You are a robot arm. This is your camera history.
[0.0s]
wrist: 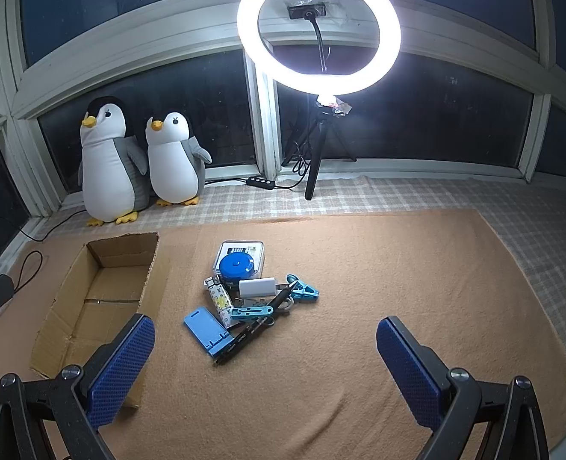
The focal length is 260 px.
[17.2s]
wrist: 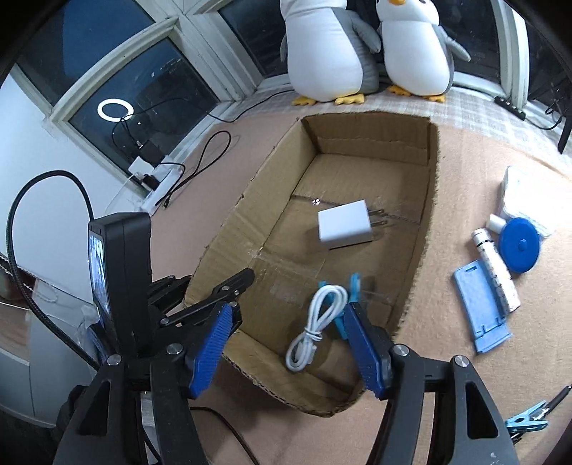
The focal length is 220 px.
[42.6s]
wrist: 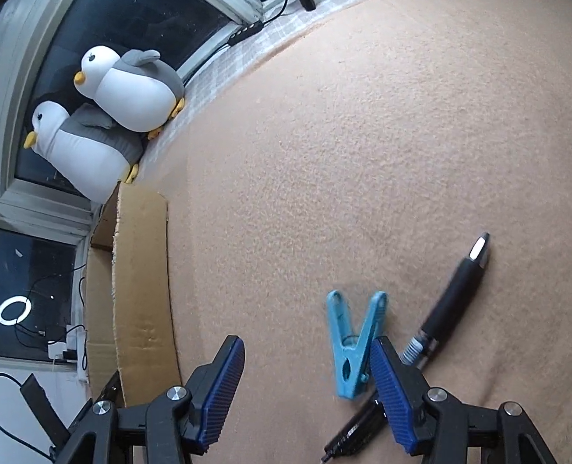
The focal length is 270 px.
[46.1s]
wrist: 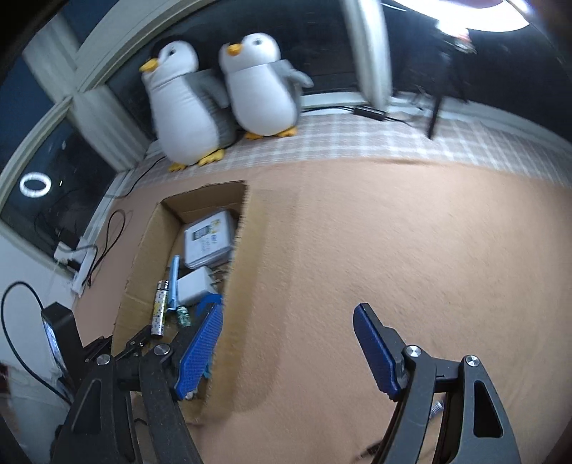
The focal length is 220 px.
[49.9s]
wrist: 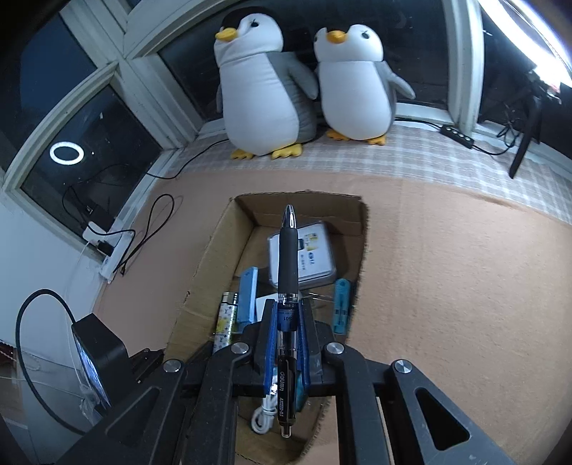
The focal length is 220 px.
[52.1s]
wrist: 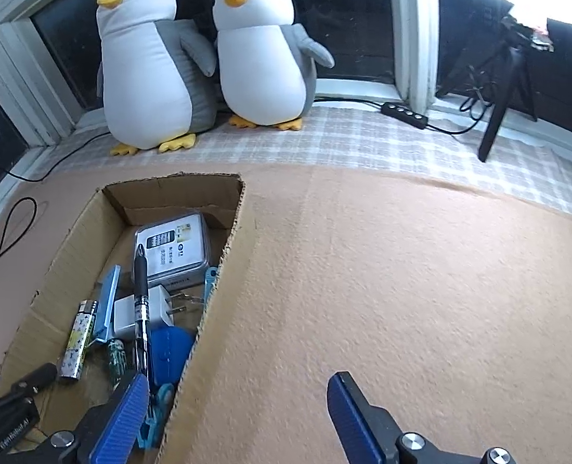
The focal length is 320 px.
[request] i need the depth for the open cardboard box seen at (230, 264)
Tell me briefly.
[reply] Close to 0.223 metres.
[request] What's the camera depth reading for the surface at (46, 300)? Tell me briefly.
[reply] 0.225 metres, roughly.
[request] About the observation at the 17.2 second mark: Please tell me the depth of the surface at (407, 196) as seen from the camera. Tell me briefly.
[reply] Looks like 0.196 metres.
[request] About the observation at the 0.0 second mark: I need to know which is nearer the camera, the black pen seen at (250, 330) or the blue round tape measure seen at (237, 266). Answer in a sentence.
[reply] The nearer one is the black pen.
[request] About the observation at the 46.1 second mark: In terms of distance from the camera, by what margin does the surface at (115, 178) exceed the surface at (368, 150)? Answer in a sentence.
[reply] The surface at (115, 178) is 0.241 metres farther back.
